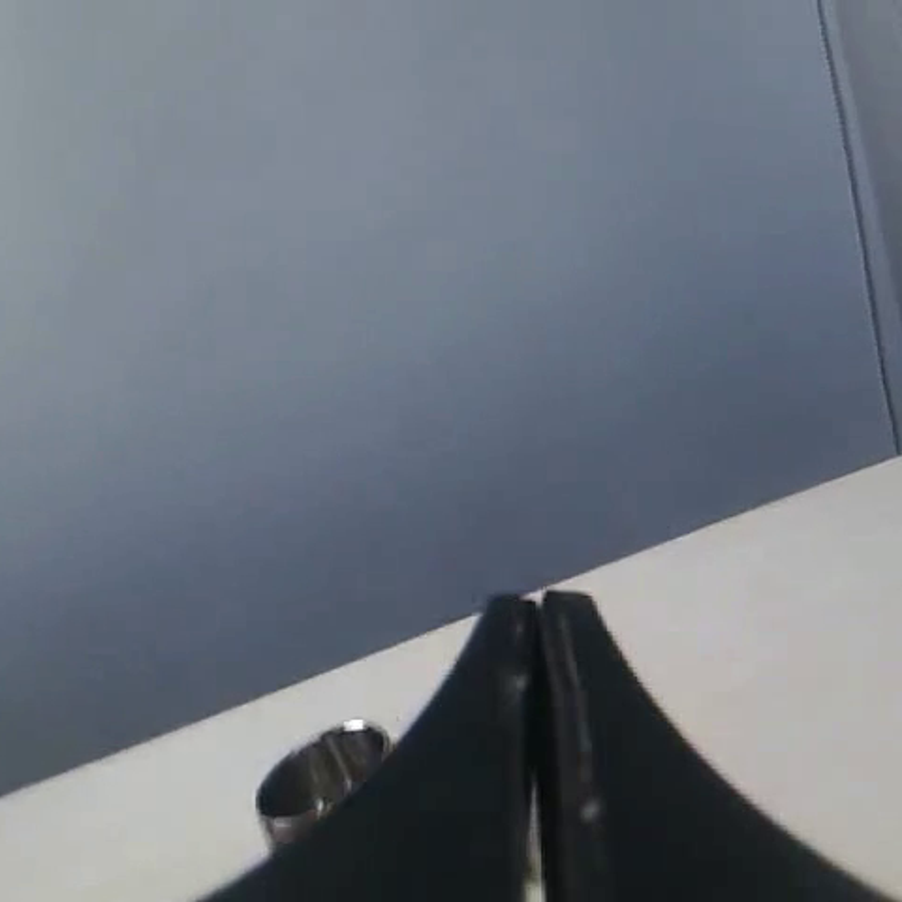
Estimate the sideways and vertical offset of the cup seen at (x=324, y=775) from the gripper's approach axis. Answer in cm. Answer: Left by 10.8 centimeters, down by 26.5 centimeters
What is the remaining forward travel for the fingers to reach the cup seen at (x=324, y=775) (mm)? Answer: 278 millimeters
